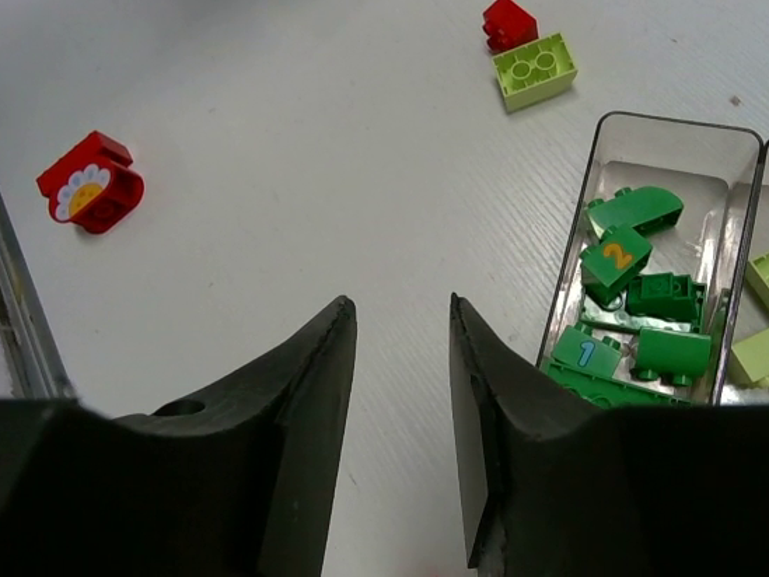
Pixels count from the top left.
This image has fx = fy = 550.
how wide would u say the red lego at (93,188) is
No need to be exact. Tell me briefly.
The estimated width of the red lego at (93,188) is 7 centimeters.

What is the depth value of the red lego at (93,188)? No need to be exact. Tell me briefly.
From the lens, the red lego at (93,188) is about 41 centimeters away.

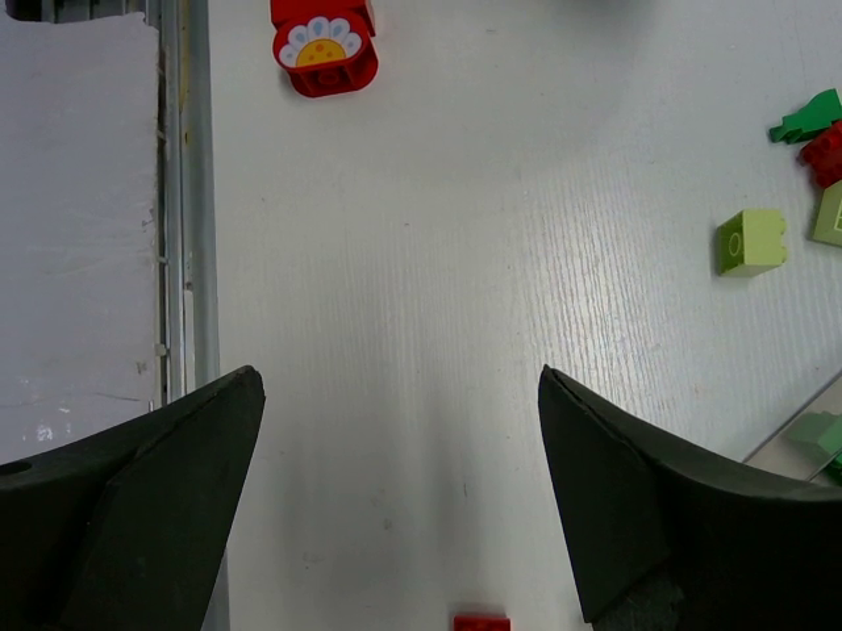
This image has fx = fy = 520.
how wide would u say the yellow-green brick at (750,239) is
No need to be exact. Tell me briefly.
The estimated width of the yellow-green brick at (750,239) is 3 centimeters.

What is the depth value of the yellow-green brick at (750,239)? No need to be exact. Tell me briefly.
From the lens, the yellow-green brick at (750,239) is about 28 centimeters away.

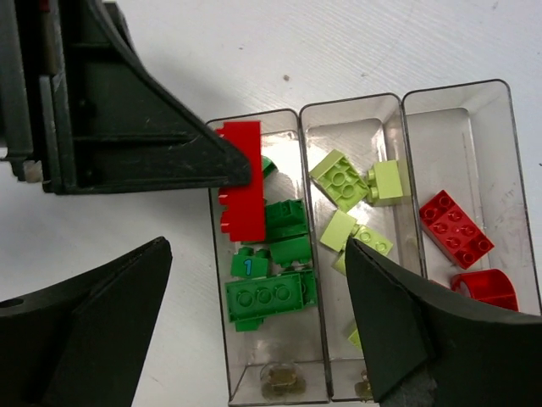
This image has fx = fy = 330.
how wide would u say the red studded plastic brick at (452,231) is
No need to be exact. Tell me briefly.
The estimated width of the red studded plastic brick at (452,231) is 3 centimeters.

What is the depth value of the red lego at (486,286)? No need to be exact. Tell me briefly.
From the lens, the red lego at (486,286) is about 26 centimeters away.

